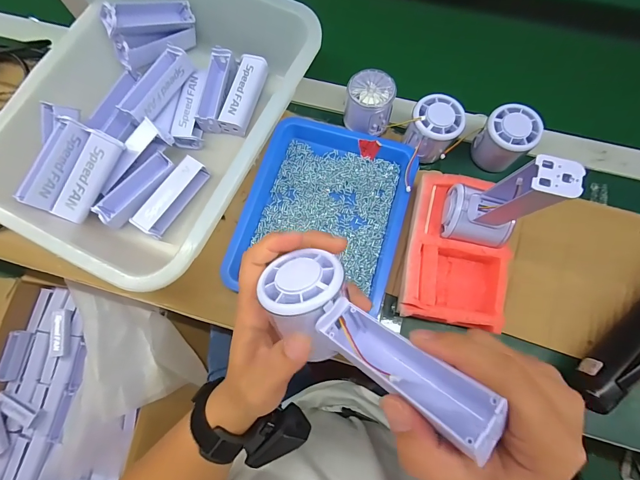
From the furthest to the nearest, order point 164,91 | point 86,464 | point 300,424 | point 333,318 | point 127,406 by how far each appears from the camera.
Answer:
point 86,464 → point 127,406 → point 164,91 → point 300,424 → point 333,318

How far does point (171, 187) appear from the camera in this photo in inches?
15.16

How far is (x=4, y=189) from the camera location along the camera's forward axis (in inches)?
13.59

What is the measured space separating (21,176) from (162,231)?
0.494ft

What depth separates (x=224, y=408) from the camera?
10.26 inches

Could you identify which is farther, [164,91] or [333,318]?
[164,91]

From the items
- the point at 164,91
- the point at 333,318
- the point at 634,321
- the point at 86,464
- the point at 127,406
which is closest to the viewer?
the point at 333,318

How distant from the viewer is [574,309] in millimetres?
347

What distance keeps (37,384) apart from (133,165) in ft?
2.217

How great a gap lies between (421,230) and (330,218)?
10.4cm

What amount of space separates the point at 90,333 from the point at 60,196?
383 millimetres

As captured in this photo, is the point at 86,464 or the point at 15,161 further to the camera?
the point at 86,464

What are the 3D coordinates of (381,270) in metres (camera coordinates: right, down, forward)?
(0.065, 0.032, 0.353)

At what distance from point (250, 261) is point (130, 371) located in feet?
1.875

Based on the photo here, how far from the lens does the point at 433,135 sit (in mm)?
361

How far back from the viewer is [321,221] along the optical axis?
38.8 cm

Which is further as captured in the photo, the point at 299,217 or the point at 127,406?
the point at 127,406

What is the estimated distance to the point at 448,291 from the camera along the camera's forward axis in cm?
35.0

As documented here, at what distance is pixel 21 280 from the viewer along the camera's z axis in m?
0.738

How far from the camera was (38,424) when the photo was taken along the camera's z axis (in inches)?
27.98

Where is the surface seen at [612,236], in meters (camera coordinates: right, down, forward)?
(0.320, -0.004, 0.364)

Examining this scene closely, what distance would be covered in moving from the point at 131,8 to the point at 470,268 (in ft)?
1.559

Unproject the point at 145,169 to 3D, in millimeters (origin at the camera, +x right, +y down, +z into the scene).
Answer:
(-206, -83, 391)
